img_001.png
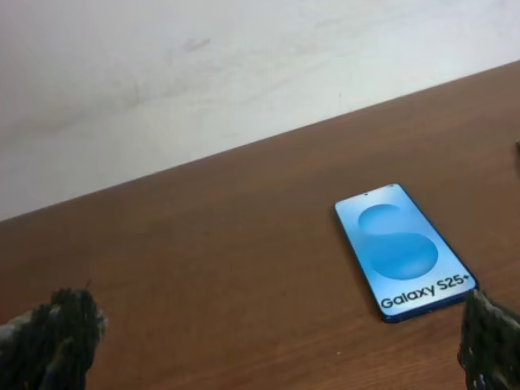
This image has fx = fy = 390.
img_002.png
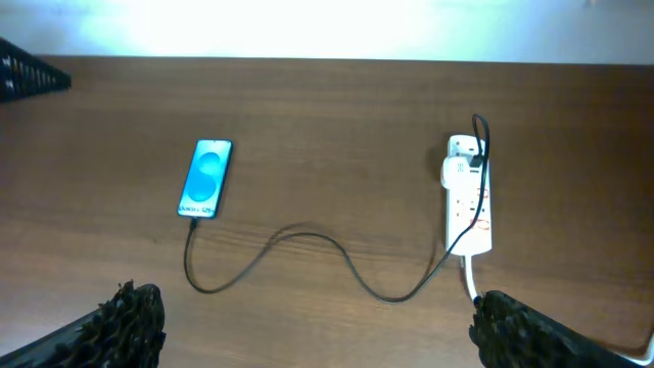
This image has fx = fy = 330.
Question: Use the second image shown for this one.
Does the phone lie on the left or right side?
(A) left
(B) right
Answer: A

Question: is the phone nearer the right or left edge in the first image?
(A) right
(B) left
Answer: A

